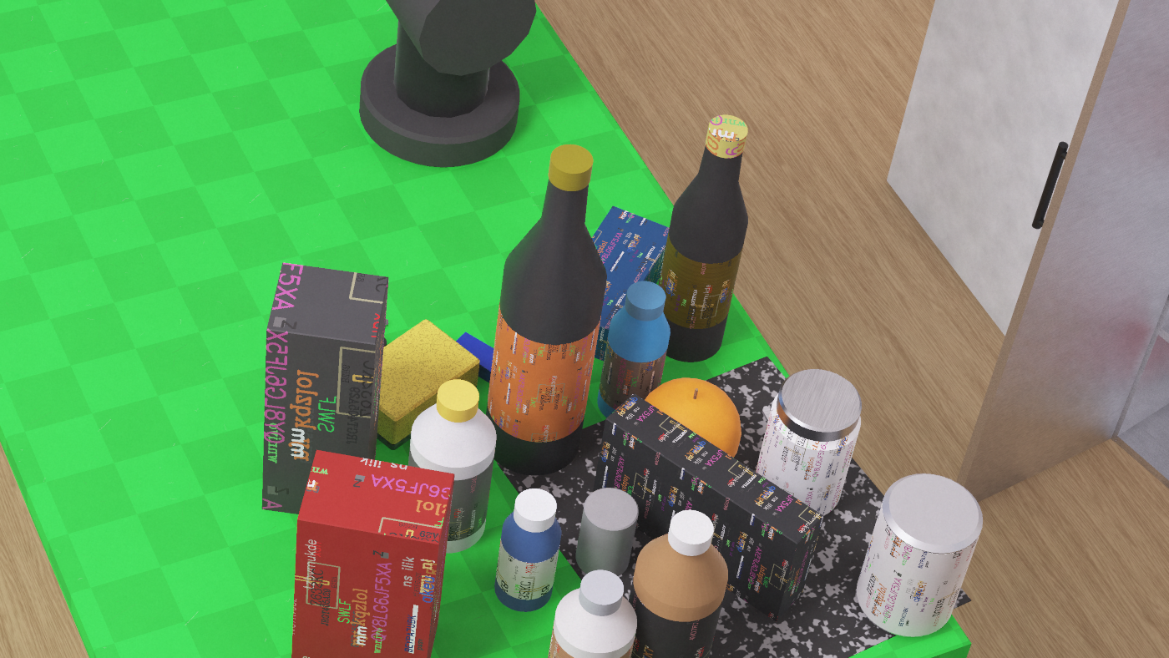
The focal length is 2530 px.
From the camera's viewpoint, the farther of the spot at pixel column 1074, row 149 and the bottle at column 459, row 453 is the spot at pixel column 1074, row 149.
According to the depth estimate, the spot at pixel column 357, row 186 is 2.2 metres from the camera.
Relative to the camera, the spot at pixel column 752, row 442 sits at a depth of 2.0 metres.
